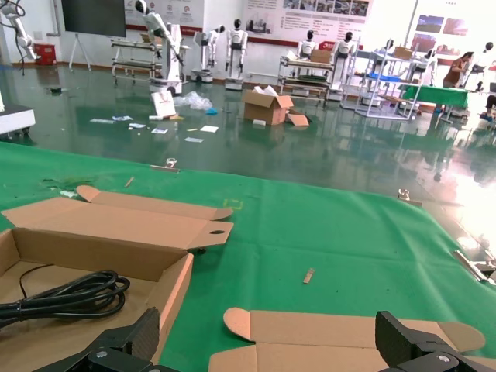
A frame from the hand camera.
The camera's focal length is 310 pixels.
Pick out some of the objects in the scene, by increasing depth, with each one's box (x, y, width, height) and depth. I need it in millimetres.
open cardboard box: [208, 308, 277, 64]; 335 mm
black coiled cable: [0, 265, 130, 64]; 352 mm
open cardboard box: [0, 187, 232, 185]; 395 mm
green covered table: [0, 143, 496, 229]; 511 mm
open cardboard box: [242, 91, 51, 34]; 4054 mm
green covered table: [403, 85, 66, 23]; 4607 mm
clear plastic bag: [174, 91, 38, 20]; 4788 mm
humanoid robot: [463, 42, 31, 49]; 4841 mm
humanoid robot: [135, 0, 48, 95]; 5271 mm
humanoid robot: [330, 32, 25, 68]; 5303 mm
humanoid robot: [297, 30, 22, 29]; 5523 mm
humanoid robot: [226, 19, 22, 72]; 5701 mm
humanoid robot: [191, 25, 35, 58]; 5799 mm
black television screen: [62, 0, 64, 37]; 5807 mm
red box: [34, 43, 23, 22]; 5861 mm

